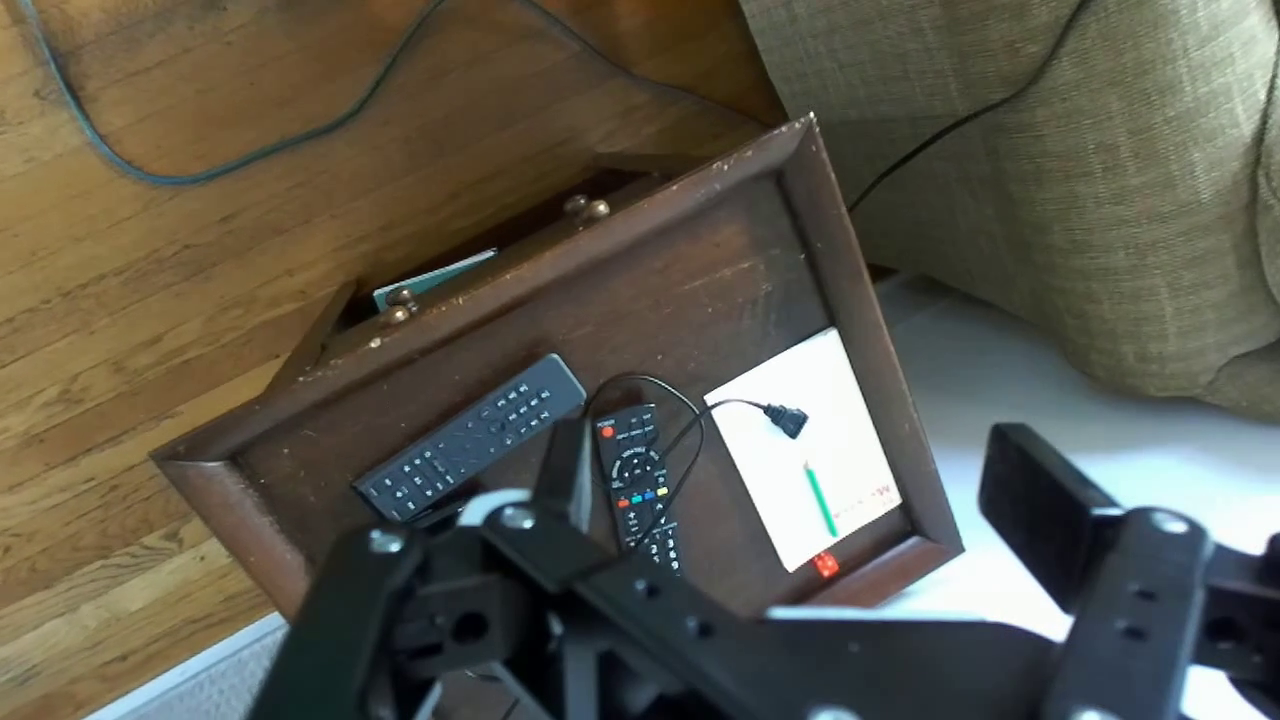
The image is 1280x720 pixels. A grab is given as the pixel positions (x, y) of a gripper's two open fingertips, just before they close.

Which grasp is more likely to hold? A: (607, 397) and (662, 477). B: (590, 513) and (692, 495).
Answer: B

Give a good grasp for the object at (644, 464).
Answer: [[590, 492], [691, 468]]

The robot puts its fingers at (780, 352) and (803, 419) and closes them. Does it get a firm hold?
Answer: No

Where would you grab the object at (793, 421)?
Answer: [[767, 439], [781, 390]]

